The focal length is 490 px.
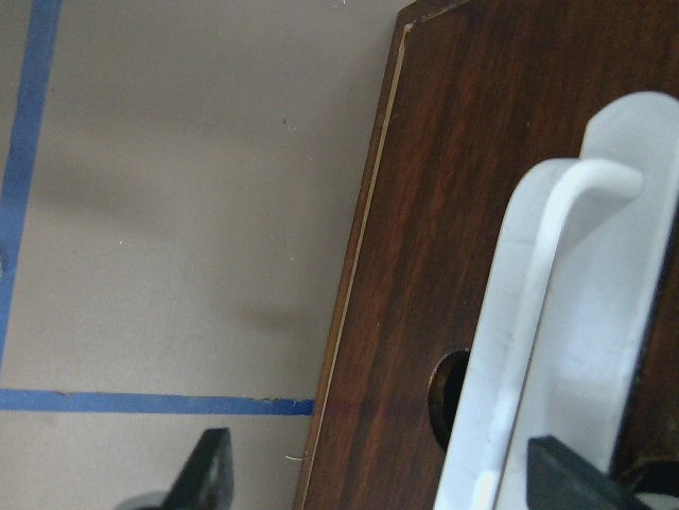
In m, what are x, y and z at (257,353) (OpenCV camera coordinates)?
(-0.048, 0.055, 0.265)

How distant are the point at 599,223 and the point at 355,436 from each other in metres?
0.165

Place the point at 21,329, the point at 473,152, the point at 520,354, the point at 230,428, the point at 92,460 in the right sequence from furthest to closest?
1. the point at 230,428
2. the point at 92,460
3. the point at 21,329
4. the point at 473,152
5. the point at 520,354

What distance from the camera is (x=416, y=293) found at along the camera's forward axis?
21.4 cm

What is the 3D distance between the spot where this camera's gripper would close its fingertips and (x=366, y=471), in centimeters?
8.0

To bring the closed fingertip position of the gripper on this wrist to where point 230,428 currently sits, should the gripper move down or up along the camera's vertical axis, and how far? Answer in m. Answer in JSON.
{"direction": "down", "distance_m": 0.036}

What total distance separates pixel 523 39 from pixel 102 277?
204mm

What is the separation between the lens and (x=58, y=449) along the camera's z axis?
0.755 feet

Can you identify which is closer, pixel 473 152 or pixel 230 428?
pixel 473 152

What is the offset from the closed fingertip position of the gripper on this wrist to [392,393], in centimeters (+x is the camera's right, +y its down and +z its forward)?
(1.0, 0.3, 5.9)

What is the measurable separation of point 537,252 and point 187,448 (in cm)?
22.1

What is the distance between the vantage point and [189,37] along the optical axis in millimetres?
225

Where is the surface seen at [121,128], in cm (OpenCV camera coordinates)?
(-10.0, -5.5, 21.9)

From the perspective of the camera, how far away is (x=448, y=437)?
185mm

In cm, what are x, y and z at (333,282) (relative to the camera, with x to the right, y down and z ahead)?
(-0.7, 1.7, 27.8)

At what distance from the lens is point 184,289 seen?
0.796 feet

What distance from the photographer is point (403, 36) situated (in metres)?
0.256

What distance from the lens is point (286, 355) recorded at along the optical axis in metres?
0.273

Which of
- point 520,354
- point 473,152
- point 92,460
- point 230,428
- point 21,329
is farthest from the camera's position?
point 230,428

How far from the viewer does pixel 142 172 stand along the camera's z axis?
0.226 m

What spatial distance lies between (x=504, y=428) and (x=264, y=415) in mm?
189

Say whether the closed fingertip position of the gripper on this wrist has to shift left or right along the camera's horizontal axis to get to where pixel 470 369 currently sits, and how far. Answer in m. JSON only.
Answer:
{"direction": "right", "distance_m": 0.019}

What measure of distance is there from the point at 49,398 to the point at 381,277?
0.164 metres

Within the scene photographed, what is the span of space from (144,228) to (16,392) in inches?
3.61

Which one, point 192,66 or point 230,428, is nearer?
point 192,66

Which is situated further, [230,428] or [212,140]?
[230,428]

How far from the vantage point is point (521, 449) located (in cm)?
12.4
